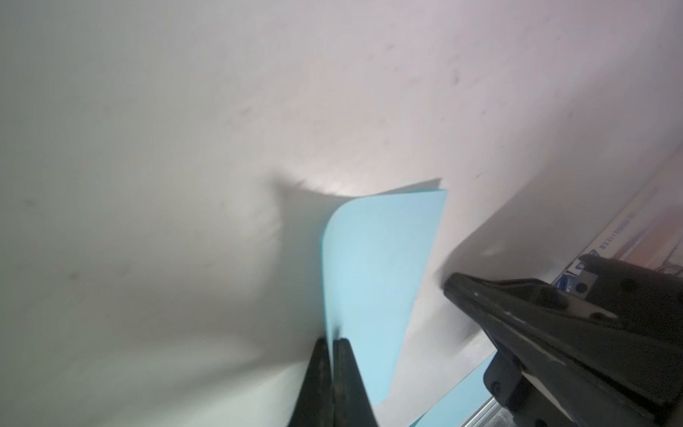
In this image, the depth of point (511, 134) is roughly 9.5 centimeters.
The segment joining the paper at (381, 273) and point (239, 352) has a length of 5.4 centimeters.
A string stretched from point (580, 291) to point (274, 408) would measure 18.7 centimeters.
